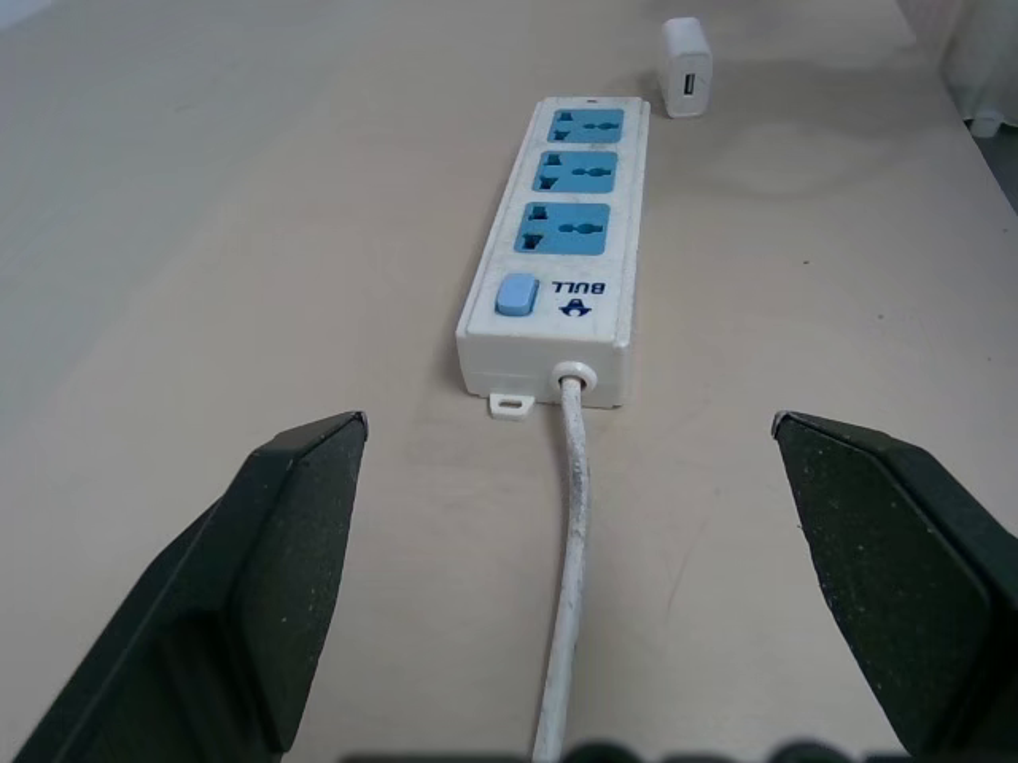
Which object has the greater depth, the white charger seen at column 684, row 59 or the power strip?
white charger

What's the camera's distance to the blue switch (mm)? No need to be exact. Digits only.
205

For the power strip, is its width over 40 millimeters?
Yep

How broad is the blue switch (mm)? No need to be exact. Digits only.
13

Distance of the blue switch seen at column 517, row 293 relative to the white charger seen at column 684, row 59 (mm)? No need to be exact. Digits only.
197

